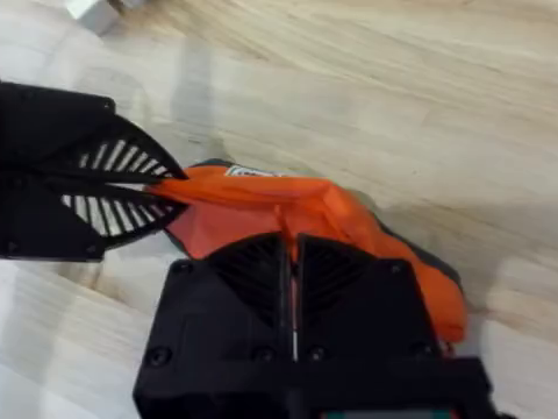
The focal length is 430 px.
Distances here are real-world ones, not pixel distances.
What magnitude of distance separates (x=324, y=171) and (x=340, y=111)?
0.158ft

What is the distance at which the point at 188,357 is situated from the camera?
0.112m

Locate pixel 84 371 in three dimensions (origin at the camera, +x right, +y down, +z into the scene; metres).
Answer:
(-0.160, 0.134, 0.355)

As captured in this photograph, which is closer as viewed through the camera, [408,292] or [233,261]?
[408,292]

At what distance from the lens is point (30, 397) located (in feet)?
1.199

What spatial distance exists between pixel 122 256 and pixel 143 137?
0.489 ft

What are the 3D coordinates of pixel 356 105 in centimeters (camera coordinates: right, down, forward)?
(5.9, -7.9, 32.2)

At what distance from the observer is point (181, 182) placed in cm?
25.1

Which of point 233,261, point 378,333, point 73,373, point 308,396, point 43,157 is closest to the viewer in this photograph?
point 308,396

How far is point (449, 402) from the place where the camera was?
0.095 meters

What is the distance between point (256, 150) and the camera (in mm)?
338

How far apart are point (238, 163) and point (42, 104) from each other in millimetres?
153

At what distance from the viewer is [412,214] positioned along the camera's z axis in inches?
11.89

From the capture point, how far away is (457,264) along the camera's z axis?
0.290 meters

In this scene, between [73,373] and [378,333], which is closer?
[378,333]

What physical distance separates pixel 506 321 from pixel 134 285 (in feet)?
0.915

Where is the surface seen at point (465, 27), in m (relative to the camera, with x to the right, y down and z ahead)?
(0.137, -0.134, 0.308)

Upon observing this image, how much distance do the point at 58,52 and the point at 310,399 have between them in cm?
41.6

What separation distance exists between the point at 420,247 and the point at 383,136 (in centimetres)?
8.5

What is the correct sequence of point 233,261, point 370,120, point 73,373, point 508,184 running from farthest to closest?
point 73,373 → point 370,120 → point 508,184 → point 233,261

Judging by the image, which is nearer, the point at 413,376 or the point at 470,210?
the point at 413,376

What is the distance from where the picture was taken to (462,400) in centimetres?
9.4

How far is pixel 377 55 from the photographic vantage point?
0.322m
